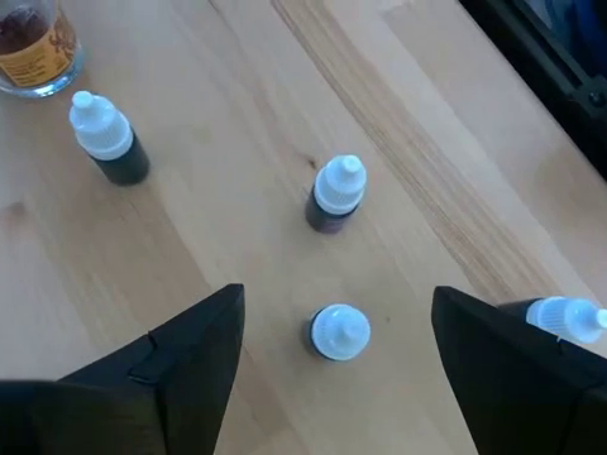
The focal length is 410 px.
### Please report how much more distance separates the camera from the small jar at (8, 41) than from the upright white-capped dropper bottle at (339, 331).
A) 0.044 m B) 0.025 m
B

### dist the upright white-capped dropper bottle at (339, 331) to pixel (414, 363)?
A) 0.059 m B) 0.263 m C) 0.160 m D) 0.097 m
A

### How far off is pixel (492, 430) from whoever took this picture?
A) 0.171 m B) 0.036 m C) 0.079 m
C

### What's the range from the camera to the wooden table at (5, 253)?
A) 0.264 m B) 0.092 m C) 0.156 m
C

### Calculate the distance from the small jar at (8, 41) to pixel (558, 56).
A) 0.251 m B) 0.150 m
A

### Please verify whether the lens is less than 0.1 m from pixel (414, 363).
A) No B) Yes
A

